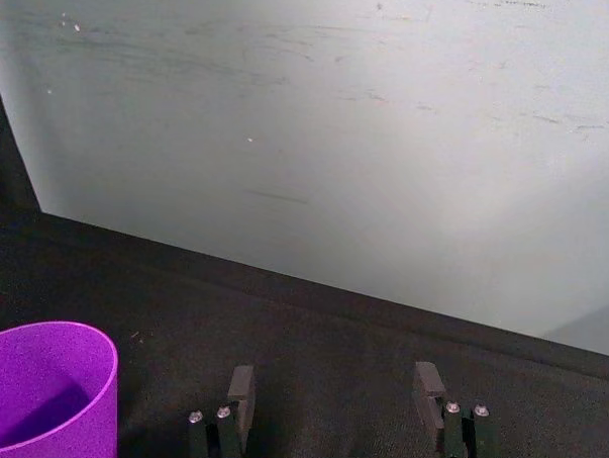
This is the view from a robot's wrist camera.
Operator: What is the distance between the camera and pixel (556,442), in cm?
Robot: 25.8
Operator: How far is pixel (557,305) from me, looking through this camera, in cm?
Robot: 63.3
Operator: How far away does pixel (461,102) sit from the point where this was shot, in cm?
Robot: 54.9
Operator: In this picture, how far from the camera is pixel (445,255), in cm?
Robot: 65.1
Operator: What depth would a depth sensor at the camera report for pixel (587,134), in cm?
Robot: 52.0
